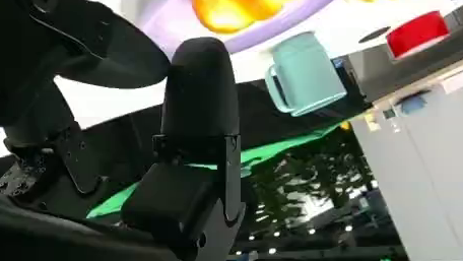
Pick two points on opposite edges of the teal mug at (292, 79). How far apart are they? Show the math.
Real span ≈ 9.2 cm
Opposite edges: (268, 91), (331, 61)
Span in the image = √((331 − 268)² + (91 − 61)²) = 70 px
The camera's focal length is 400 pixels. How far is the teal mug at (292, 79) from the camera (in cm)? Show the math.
Distance from the camera = focal length × real span ÷ span in the image = 400 × 9.2 ÷ 70 = 52.6 cm
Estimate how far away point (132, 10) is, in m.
0.297
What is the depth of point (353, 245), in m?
5.162
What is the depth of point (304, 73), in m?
0.523
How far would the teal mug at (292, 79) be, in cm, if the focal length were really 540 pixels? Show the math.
Distance from the camera = focal length × real span ÷ span in the image = 540 × 9.2 ÷ 70 = 71.0 cm
